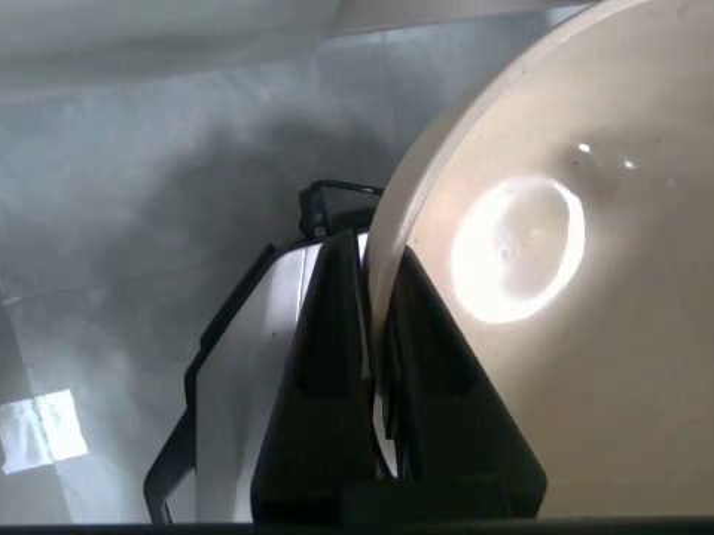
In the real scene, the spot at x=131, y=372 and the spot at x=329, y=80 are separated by 46.3 centimeters, point to point.
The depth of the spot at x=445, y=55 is 63.8 centimeters.
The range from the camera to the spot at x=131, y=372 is 63.7 centimeters.
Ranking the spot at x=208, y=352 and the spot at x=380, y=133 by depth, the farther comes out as the spot at x=380, y=133.
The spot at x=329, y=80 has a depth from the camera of 60.9 centimeters.
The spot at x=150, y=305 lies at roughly 62.4 centimeters from the camera.
